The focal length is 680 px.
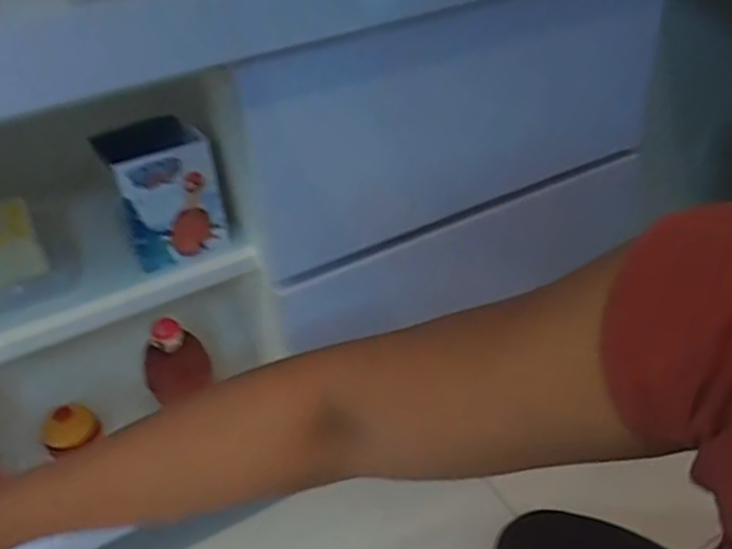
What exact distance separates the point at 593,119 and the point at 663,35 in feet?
0.590

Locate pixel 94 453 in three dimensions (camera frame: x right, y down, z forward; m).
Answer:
(-0.156, 0.103, 0.388)

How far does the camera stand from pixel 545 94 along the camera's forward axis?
0.886 metres

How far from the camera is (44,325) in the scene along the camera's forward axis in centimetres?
65.1

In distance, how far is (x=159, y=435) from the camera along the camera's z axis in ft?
1.246

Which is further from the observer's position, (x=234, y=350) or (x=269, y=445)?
(x=234, y=350)

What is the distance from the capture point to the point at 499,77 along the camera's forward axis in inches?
31.85

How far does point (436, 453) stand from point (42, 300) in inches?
18.65

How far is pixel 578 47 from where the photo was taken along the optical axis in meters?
0.785

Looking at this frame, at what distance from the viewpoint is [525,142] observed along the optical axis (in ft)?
3.287

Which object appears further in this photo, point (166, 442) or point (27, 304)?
point (27, 304)

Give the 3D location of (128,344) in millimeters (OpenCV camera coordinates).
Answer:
(-318, 93, 903)

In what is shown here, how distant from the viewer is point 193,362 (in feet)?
2.620

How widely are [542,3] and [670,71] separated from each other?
42.5 cm

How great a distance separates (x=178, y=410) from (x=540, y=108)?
0.710m

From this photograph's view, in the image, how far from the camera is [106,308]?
0.666 m

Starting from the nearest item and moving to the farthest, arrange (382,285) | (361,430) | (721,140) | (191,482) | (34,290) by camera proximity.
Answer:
(361,430), (191,482), (34,290), (382,285), (721,140)

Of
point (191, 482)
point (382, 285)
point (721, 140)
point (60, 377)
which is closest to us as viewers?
point (191, 482)

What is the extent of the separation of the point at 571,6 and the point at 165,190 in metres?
0.435

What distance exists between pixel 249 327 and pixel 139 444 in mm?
534

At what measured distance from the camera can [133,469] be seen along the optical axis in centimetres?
37.9

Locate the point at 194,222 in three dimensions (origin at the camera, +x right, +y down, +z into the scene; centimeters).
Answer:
(-16.8, -5.0, 66.2)

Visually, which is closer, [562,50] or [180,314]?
[562,50]
